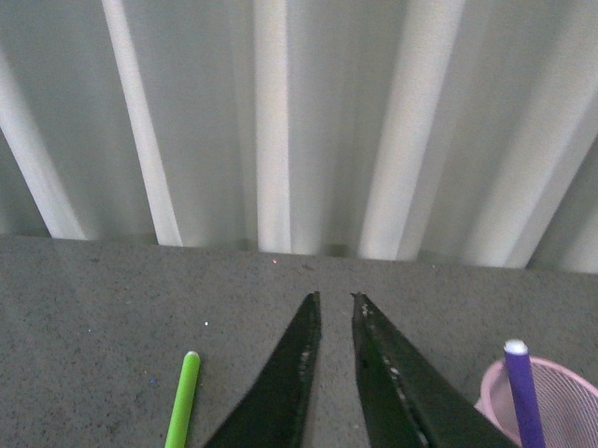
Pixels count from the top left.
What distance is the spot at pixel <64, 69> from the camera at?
~16.6 inches
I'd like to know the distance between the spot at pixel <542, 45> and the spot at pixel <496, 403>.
~14.0 inches
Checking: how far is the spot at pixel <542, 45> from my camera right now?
~15.1 inches
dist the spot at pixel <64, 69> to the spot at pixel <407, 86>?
~15.1 inches
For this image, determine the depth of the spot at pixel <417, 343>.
~16.0 inches
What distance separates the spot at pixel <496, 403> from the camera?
~10.9 inches
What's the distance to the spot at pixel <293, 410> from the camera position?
~2.4 inches
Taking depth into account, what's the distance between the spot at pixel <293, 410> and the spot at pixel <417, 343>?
~15.1 inches
